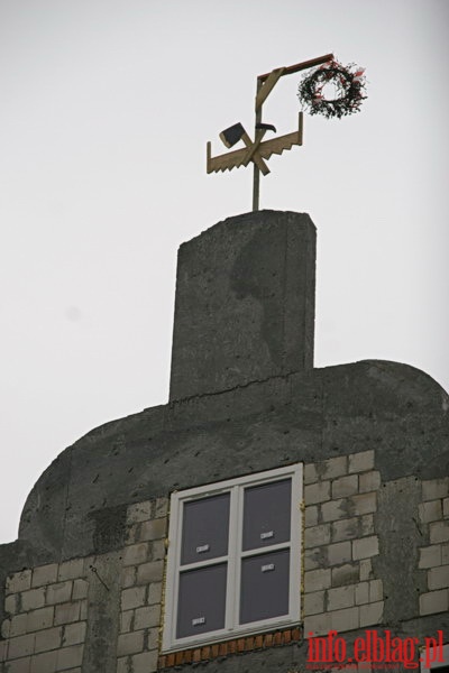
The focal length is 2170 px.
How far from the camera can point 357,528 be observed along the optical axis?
18.1 m

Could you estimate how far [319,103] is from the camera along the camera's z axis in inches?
843

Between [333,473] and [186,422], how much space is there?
1.72 m

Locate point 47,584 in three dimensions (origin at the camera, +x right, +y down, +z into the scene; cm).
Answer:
(-157, 221, 1933)

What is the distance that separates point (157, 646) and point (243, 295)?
11.7 ft

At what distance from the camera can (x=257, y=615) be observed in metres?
18.1

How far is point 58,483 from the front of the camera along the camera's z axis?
20.0 metres

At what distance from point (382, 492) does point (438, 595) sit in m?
1.14

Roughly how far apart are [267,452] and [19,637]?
8.96ft

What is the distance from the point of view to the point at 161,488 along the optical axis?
1934 centimetres

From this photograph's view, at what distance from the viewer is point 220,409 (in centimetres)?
1952

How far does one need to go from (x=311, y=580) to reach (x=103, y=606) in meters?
1.99

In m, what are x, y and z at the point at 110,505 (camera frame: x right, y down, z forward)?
(-1.02, 1.52, 19.53)

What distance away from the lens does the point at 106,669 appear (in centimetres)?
1852

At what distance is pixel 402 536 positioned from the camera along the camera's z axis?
705 inches

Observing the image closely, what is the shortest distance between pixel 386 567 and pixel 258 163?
4.94m

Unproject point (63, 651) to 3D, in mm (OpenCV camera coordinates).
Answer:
(-1395, 2728, 18828)

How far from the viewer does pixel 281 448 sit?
18.9 m
